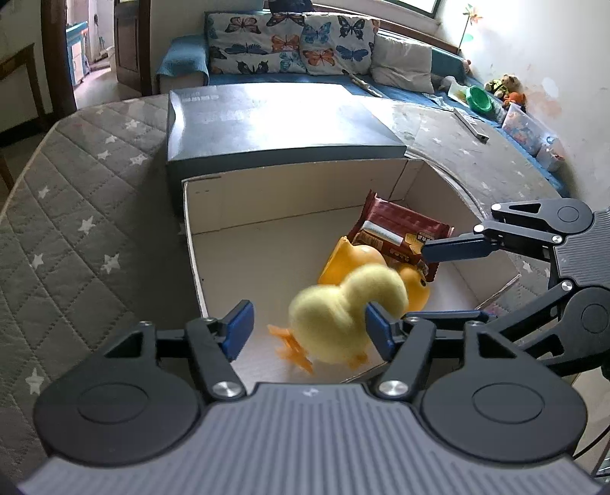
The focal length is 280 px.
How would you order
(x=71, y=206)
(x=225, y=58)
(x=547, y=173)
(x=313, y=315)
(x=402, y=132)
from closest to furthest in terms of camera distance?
(x=313, y=315) < (x=71, y=206) < (x=402, y=132) < (x=225, y=58) < (x=547, y=173)

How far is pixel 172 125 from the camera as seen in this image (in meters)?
0.263

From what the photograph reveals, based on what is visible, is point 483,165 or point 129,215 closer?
point 129,215

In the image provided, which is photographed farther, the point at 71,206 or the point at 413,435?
the point at 71,206

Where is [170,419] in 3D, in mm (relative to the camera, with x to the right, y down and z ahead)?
(-28, 37, 44)

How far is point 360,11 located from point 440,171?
260.6cm

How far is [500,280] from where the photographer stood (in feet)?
0.808

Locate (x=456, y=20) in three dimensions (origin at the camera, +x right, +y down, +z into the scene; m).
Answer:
(1.548, -2.326, 2.052)

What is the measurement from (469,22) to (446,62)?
27.80 inches

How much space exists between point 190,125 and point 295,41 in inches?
64.91

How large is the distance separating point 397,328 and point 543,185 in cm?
76.8

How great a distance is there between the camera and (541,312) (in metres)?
0.109

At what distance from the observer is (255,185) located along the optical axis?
0.252 meters

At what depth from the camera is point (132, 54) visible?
1642 mm

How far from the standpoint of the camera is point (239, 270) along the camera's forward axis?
24.9 cm

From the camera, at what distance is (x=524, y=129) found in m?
1.626

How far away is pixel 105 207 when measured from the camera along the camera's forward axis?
26.4 centimetres

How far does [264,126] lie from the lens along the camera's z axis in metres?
0.292

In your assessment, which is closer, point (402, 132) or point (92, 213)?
point (92, 213)

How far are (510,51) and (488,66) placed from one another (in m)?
0.309

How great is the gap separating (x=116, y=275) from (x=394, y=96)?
1.806 metres

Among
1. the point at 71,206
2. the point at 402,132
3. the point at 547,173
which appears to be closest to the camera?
the point at 71,206

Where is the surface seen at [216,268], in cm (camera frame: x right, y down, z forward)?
(-8.5, 2.7, 24.5)
